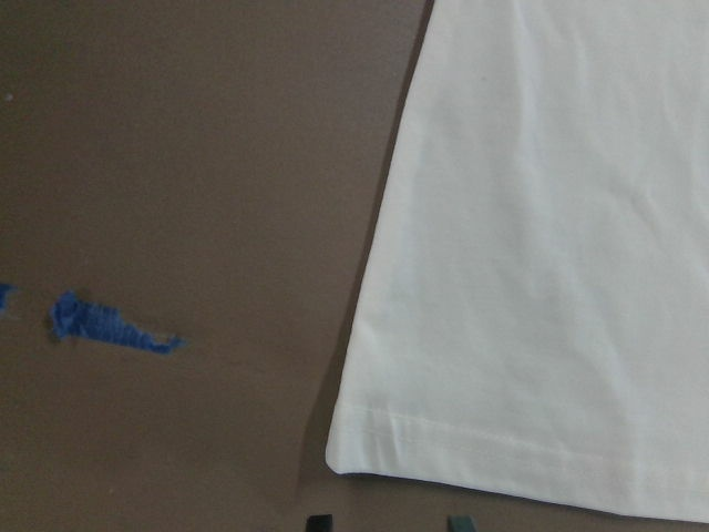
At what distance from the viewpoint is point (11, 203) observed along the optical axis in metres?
0.14

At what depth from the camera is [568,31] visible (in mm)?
197

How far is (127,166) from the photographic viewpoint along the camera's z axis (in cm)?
15.3

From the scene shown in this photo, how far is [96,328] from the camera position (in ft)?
0.49

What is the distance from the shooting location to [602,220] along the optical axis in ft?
0.65

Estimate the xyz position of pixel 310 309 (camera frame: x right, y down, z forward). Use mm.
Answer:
(-14, 13, 167)

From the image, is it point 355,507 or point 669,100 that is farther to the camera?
point 669,100

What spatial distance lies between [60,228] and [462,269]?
0.417ft

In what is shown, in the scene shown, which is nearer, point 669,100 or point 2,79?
point 2,79

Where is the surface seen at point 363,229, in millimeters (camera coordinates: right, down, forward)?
(3, -13, 173)

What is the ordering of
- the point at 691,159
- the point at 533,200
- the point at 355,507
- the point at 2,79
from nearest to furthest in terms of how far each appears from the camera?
the point at 2,79, the point at 355,507, the point at 533,200, the point at 691,159

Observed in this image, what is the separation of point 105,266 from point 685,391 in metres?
0.22

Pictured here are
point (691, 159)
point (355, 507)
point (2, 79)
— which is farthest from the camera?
point (691, 159)

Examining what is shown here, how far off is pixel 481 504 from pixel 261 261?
115 mm

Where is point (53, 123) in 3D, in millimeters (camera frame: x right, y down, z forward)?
(-86, -42, 147)

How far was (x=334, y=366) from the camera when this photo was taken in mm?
169

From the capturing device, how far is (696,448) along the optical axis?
0.21 metres

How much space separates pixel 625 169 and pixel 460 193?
2.88 inches

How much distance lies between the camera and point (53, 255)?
0.15m

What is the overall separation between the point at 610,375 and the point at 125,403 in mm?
172

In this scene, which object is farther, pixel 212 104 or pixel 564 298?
pixel 564 298

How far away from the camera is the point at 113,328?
150mm

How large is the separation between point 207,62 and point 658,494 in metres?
0.23
